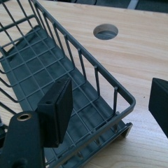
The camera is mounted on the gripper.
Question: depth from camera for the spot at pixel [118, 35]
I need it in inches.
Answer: 11.2 inches

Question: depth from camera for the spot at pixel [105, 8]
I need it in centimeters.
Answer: 34.0 centimeters

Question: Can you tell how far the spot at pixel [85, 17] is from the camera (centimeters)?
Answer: 33.3 centimeters

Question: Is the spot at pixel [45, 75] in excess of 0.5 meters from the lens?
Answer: no

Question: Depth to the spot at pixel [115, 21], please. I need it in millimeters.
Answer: 311 millimeters

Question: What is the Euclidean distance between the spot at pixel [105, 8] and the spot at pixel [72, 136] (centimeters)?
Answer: 29.0 centimeters

